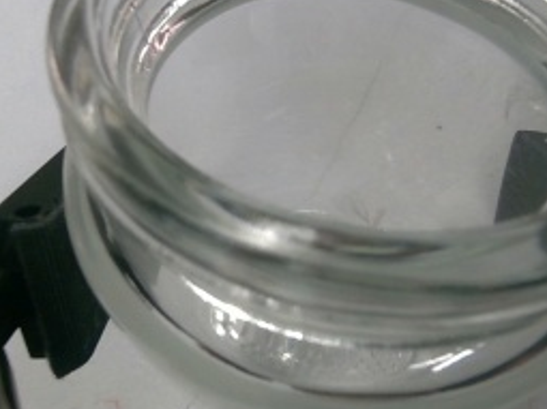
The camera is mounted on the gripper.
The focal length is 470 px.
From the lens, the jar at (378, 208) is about 20.1 centimeters away.
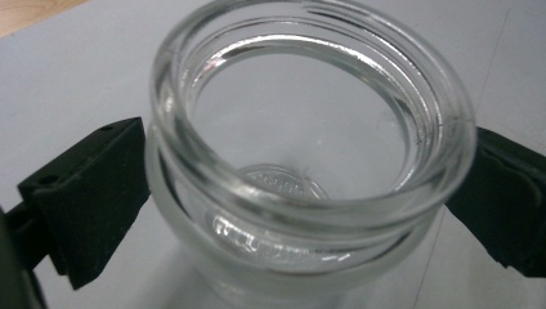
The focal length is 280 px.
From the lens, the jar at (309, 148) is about 16.7 centimeters away.
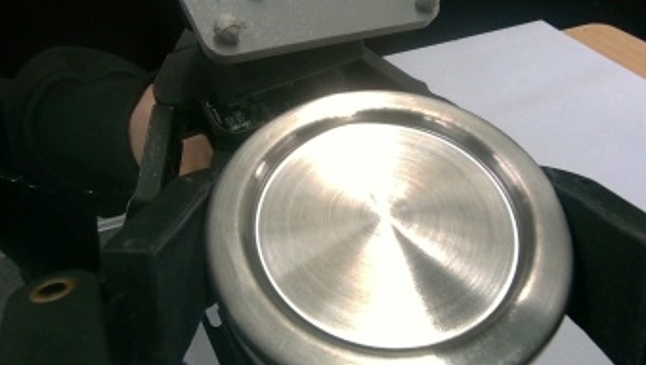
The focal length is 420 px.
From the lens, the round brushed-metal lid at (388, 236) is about 7.4 centimeters away.
